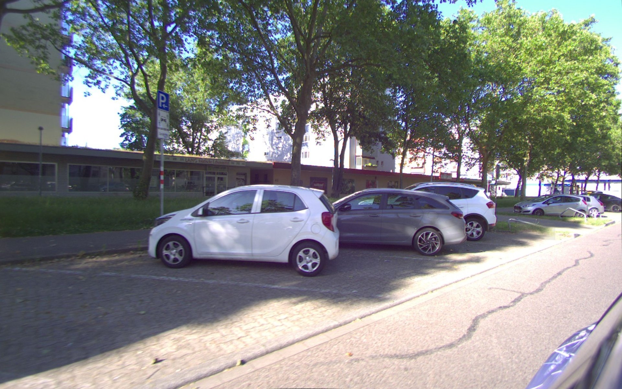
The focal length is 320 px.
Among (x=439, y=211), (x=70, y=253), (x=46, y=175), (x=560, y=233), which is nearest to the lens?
(x=70, y=253)

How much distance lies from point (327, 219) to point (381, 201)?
8.78ft

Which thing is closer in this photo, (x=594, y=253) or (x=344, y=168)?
(x=594, y=253)

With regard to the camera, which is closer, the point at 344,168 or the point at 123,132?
the point at 344,168

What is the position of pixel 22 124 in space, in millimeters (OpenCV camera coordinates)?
(-19994, -4481, 22597)

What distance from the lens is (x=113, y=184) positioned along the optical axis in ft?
81.3

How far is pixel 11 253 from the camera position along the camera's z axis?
5.92 m

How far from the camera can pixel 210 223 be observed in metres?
5.61

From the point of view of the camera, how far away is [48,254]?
5.89 metres

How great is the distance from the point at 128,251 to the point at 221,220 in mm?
2567

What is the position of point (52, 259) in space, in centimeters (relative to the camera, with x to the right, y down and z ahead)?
(-465, 121, 588)

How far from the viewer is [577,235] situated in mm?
11463

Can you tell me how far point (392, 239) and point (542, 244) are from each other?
17.0ft

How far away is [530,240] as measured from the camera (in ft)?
32.5

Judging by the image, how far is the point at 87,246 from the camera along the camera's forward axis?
6.60 metres

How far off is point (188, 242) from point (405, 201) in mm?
5673

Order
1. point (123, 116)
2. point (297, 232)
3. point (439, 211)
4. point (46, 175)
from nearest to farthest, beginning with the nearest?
point (297, 232) < point (439, 211) < point (46, 175) < point (123, 116)

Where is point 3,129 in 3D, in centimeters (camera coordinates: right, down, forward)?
(-2071, -404, 2195)

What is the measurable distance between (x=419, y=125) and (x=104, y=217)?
21.3 meters

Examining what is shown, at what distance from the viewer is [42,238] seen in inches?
284

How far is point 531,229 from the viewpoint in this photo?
461 inches

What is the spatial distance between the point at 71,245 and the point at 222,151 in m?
42.4

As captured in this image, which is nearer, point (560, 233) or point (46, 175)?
point (560, 233)
